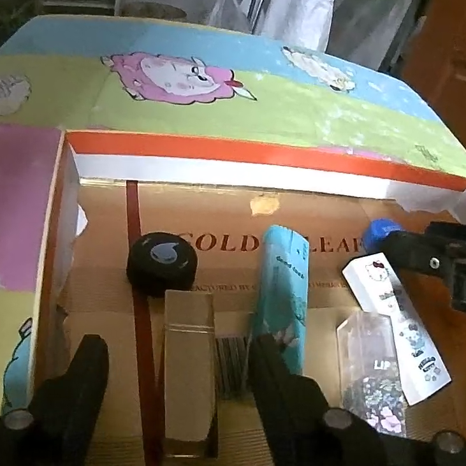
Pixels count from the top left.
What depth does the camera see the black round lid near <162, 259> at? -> 16.1 centimeters
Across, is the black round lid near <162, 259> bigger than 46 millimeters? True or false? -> False
